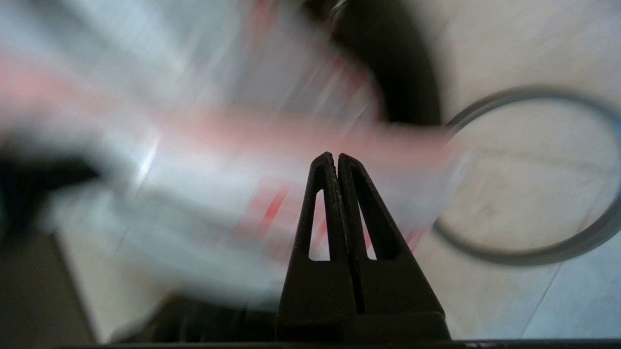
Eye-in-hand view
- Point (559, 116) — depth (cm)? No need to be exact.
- About 36 cm from the camera.
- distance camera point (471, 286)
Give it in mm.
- It's 494 mm away.
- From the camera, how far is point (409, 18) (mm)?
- Approximately 363 mm.
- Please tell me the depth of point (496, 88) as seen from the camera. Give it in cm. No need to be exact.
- Roughly 37 cm.
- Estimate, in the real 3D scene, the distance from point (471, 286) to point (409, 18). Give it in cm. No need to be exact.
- Approximately 41 cm.
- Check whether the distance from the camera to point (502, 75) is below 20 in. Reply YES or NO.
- YES.
